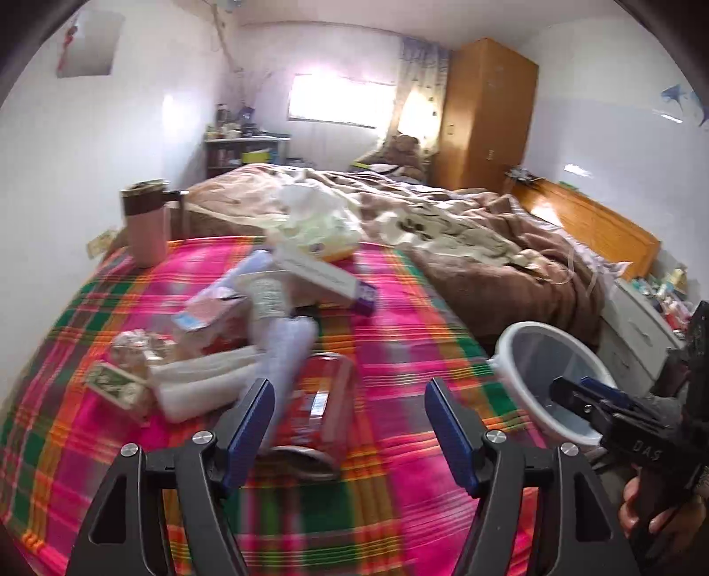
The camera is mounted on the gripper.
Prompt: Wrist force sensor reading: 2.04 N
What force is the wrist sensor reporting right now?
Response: 2.04 N

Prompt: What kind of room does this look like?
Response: It looks like a bedroom with white walls and a small window.

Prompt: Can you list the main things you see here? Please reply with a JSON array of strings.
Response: ["plaid tablecloth", "red can", "pink tumbler with a dark lid", "pack of tissues", "small boxes", "white rolled item", "bed with brown blankets", "wooden wardrobe", "curtain", "window", "teddy bear", "white bin", "nightstand", "black gripper jaws"]

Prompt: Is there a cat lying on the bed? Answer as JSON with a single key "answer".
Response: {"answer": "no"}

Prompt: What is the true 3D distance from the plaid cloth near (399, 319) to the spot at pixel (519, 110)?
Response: The distance is about 92.2 in.

